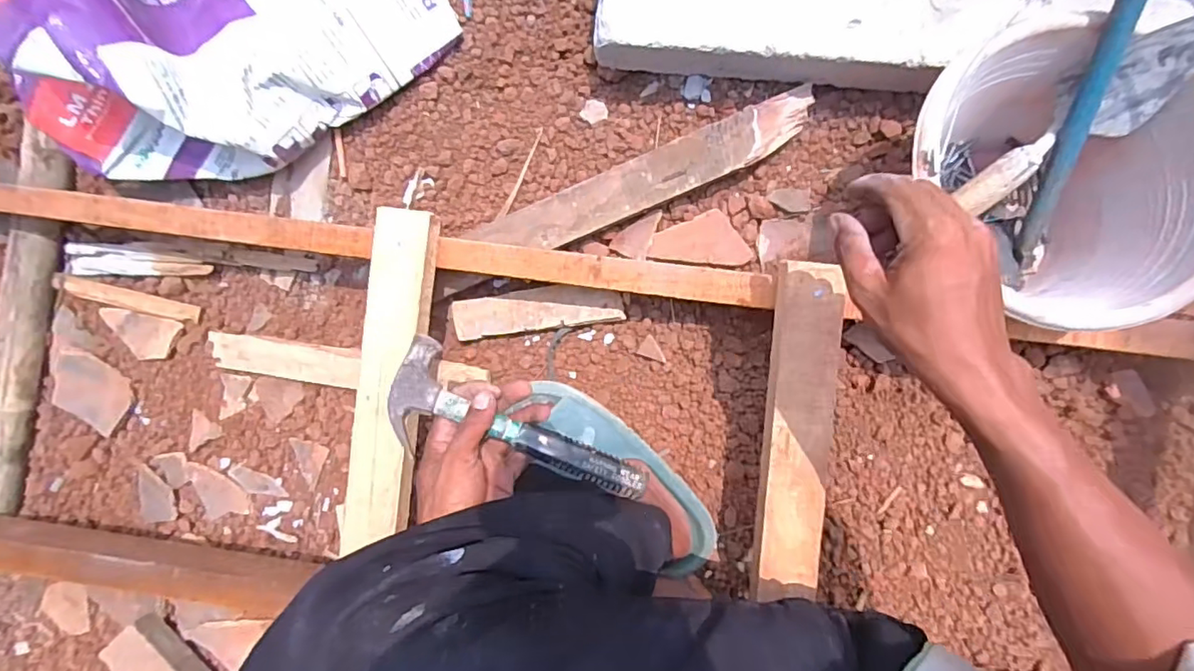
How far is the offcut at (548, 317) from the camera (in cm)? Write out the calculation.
Opposite edges: (454, 332), (623, 309)
Real size parallel to the image plane ≈ 19.9 cm
Size in pixels = √((623 - 454)² + (332 - 309)²) = 171 px
Focal length ≈ 570 px
Depth = focal length · real size / size in pixels = 570 · 19.9 / 171 = 66.3 cm
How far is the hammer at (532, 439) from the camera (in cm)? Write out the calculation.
Opposite edges: (407, 351), (638, 499)
Real size parallel to the image plane ≈ 22.3 cm
Size in pixels = √((638 - 407)² + (499 - 351)²) = 274 px
Depth = focal length · real size / size in pixels = 570 · 22.3 / 274 = 46.4 cm
